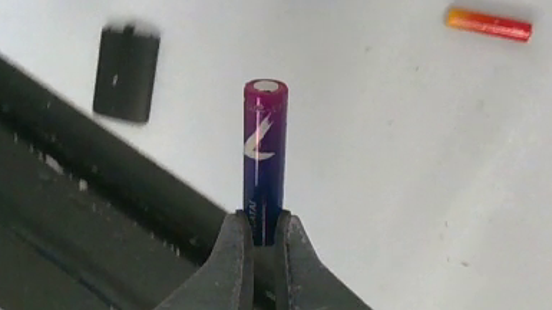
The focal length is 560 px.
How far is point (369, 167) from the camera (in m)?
0.329
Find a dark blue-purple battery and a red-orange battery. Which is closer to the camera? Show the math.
Dark blue-purple battery: at (263, 94), depth ≈ 13.1 cm
Red-orange battery: at (463, 20), depth ≈ 29.6 cm
Depths: 13.1 < 29.6
Closer to the camera: dark blue-purple battery
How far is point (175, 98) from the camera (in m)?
0.352
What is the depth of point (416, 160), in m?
0.321
